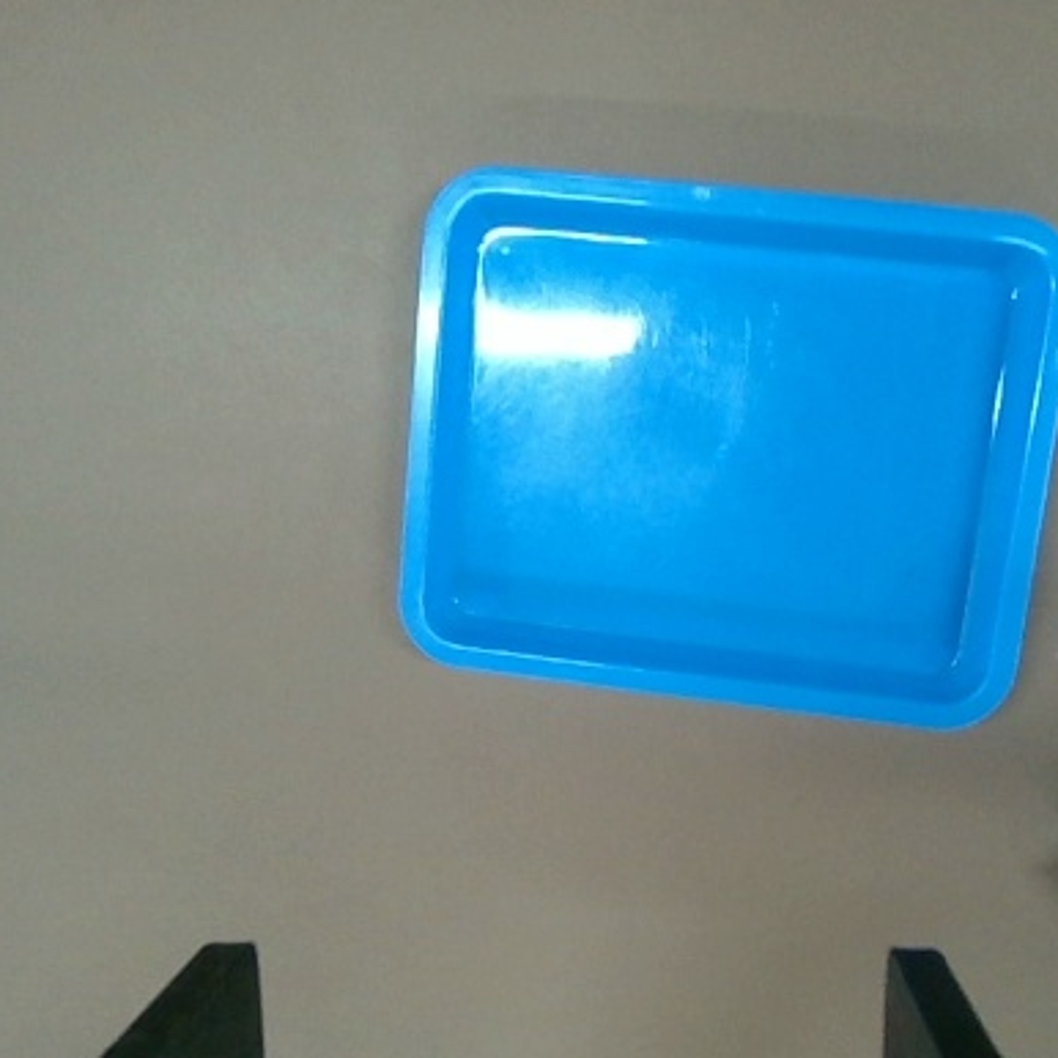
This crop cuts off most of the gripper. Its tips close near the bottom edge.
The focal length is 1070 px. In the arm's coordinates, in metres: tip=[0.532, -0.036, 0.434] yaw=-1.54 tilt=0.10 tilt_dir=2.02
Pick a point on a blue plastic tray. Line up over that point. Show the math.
Blue plastic tray: pixel (735, 428)
Going straight down, the gripper lands at: (695, 615)
Error right in the image ~ 0.024 m
Error up in the image ~ 0.102 m
Image right, in the arm's axes = (cos(yaw), sin(yaw)) = (cos(-1.54), sin(-1.54)) = (0.031, -1.000)
Image up, in the arm's axes = (-sin(yaw), cos(yaw)) = (1.000, 0.031)
Move = error right * image right + error up * image up = 0.024 * (0.031, -1.000) + 0.102 * (1.000, 0.031) = (0.103, -0.021) m
New position = tip + move = (0.532, -0.036) + (0.103, -0.021) = (0.635, -0.057) m
Distance to move = sqrt(0.103**2 + (-0.021)**2) = 0.105 m
Lined up already (within 0.02 m)? 0.105 >= 0.02, so no
